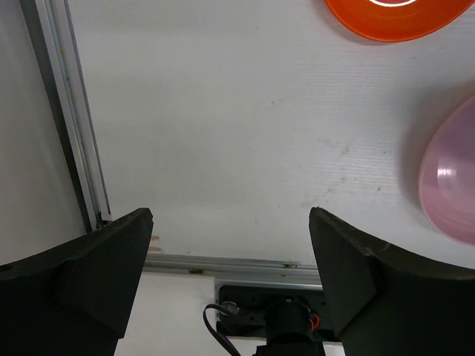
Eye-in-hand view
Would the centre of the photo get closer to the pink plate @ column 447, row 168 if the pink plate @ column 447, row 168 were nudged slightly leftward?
Yes

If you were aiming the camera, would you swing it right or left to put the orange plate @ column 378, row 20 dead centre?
Right

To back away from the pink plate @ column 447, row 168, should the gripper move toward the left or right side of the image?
Left

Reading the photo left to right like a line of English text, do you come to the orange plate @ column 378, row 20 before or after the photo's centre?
After

